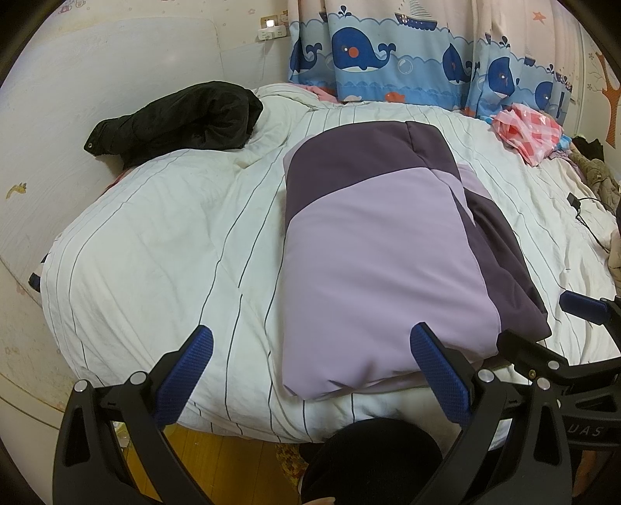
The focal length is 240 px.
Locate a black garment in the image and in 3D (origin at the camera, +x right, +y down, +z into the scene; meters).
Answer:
[182, 120], at (-0.305, -0.328, 0.435)

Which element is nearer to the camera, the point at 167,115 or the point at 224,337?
the point at 224,337

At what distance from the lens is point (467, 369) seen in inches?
2.61

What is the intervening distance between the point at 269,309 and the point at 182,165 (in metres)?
0.377

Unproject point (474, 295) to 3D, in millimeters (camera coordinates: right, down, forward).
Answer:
(126, 28, 152)

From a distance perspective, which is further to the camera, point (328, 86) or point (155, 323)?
point (328, 86)

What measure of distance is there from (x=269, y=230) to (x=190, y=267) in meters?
0.148

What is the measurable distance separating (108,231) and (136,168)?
281mm

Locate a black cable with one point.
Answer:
(574, 201)

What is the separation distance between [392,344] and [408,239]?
86 mm

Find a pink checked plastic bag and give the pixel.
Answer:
(532, 128)

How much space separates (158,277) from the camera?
11.12 inches

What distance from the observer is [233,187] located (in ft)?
1.657

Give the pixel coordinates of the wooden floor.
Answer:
(233,467)

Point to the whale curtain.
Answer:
(387,51)

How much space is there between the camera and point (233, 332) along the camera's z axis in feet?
0.900

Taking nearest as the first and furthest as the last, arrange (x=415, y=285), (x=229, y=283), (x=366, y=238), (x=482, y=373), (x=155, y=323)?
(x=482, y=373), (x=415, y=285), (x=366, y=238), (x=155, y=323), (x=229, y=283)

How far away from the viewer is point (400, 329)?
154 millimetres

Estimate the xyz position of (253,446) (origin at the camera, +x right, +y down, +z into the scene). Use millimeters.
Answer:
(-162, 520, 498)

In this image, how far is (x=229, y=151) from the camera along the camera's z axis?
1.803 feet

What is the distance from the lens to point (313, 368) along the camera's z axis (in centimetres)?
16.8

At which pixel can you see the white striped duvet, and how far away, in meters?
[155, 253], 0.299 meters

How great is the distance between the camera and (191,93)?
1.322ft
